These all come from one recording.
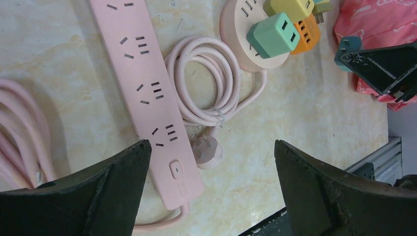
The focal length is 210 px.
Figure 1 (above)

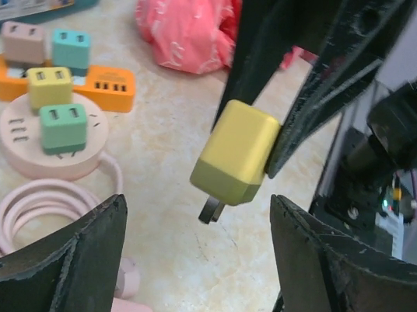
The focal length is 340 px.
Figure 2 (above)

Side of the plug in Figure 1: right.
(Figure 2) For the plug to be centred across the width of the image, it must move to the right.
